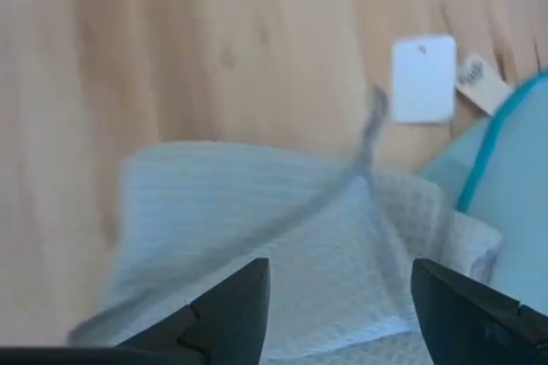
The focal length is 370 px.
- how far forward along the approach axis is the small white tag located at 481,85 relative to the finger tips
- About 0.132 meters.
- Which one, up or down in the camera frame, makes the tool point straight at the small white tag located at 481,85?
- Up.
- how far sideways is the small white tag located at 481,85 from the tool tip
- Right: 0.091 meters.
